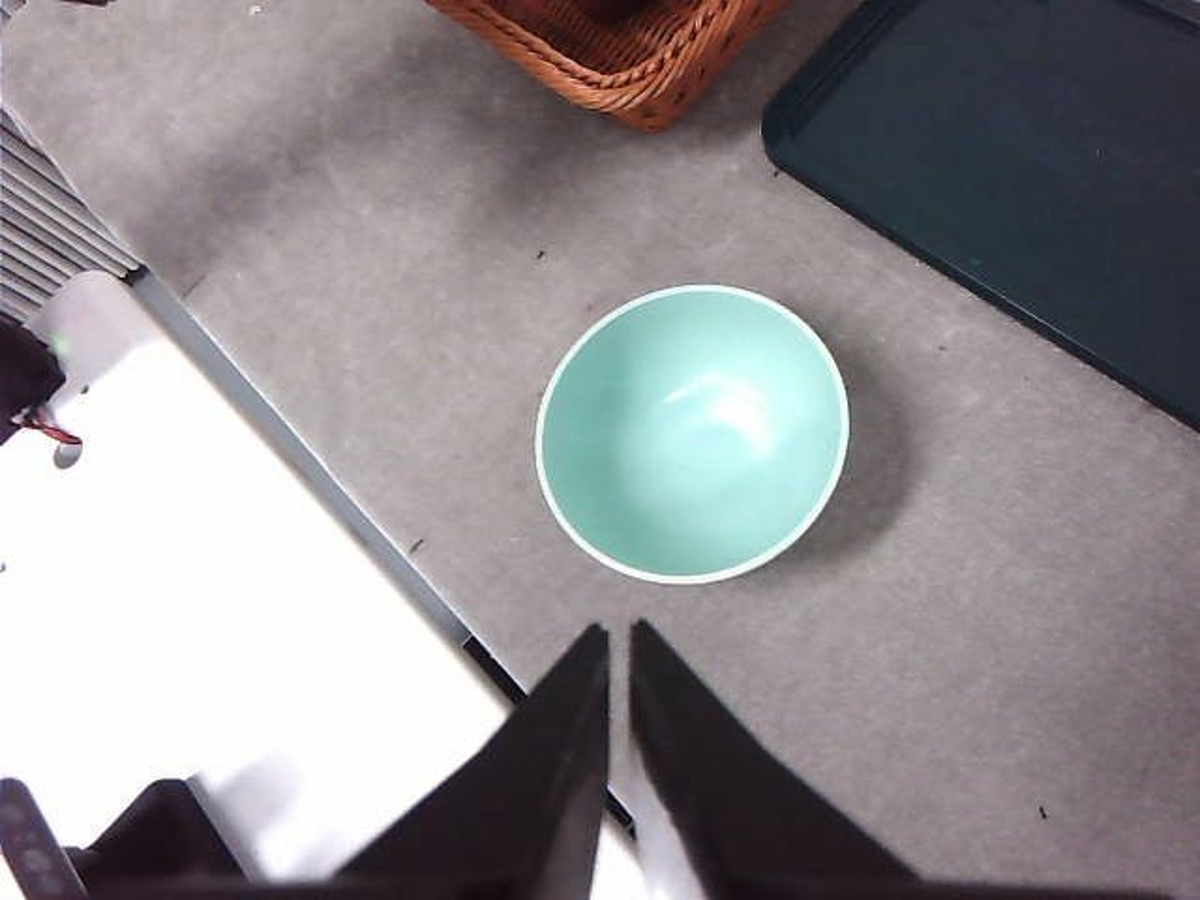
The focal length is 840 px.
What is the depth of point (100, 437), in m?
0.469
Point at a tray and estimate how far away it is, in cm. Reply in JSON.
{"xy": [1032, 152], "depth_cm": 37.1}
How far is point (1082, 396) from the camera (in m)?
0.337
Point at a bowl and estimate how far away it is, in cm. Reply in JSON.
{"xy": [692, 432], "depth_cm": 37.7}
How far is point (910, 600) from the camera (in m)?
0.330
